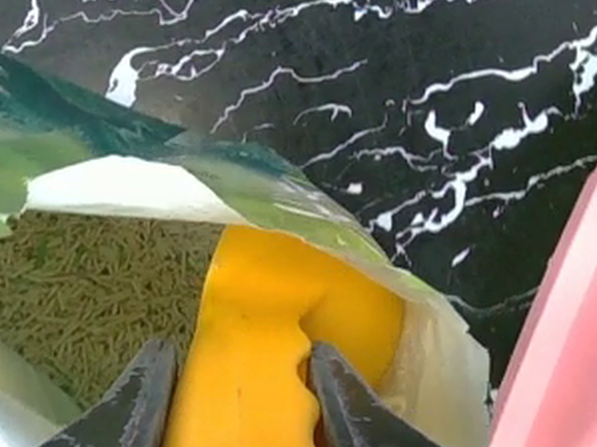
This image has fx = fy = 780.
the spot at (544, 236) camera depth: 37.8 centimeters
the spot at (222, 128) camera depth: 37.7 centimeters
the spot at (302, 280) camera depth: 16.5 centimeters
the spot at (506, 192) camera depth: 37.9 centimeters
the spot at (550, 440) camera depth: 27.4 centimeters
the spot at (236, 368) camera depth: 12.4 centimeters
